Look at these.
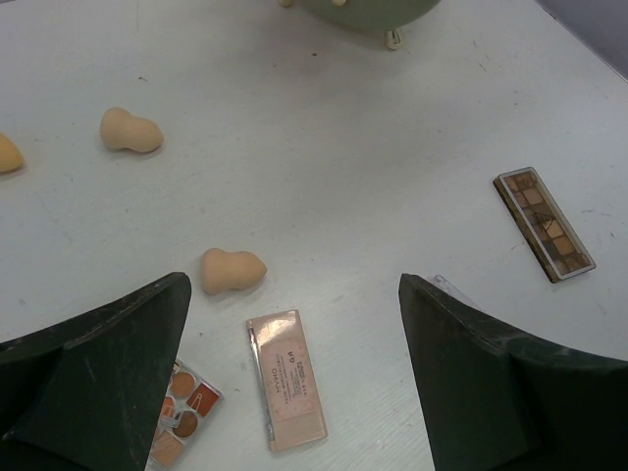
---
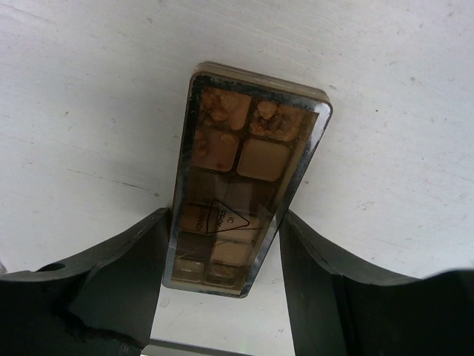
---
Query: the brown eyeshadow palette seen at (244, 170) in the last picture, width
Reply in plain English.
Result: Just about 51 mm.
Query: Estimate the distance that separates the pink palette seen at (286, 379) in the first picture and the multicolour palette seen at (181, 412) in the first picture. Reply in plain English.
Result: 84 mm
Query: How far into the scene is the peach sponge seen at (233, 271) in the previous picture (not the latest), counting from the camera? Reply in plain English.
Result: 320 mm, roughly.
